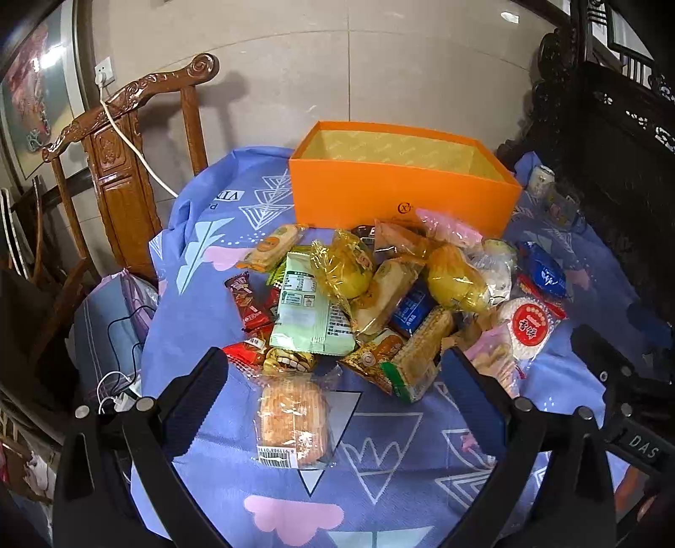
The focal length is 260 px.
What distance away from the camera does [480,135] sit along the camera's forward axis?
1.718ft

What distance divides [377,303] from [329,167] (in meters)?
0.187

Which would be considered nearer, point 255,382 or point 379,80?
point 255,382

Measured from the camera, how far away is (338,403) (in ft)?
0.732

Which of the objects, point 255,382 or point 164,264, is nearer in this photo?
point 255,382

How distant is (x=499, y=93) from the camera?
42.5cm

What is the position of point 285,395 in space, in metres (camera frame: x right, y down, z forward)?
(-0.038, 0.092, 0.186)

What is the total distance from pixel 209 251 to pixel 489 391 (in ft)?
1.277

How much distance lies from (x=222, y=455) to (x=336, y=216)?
336 millimetres

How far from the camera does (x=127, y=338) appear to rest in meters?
0.434

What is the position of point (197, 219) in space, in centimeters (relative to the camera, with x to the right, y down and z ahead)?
(-25.9, -11.1, 43.5)

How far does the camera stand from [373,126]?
443 millimetres

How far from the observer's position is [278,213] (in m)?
0.428

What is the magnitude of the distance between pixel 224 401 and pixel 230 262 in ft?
0.653

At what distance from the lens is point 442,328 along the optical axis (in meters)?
0.232

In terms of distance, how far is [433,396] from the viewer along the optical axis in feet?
0.730

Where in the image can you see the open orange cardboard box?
(401, 197)

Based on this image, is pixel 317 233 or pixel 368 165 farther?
pixel 317 233
